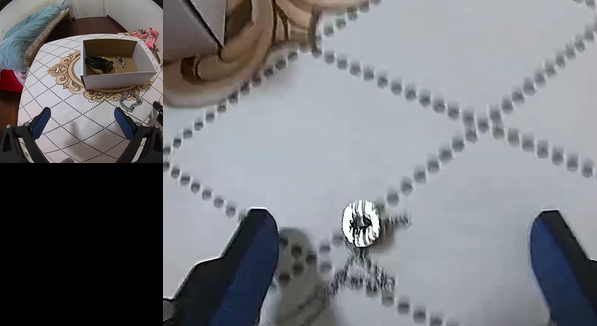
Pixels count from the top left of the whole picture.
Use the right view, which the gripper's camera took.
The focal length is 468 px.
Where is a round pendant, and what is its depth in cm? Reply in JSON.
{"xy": [361, 227], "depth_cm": 12.6}
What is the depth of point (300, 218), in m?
0.13
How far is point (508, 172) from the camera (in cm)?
13.0
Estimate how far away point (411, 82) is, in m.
0.14
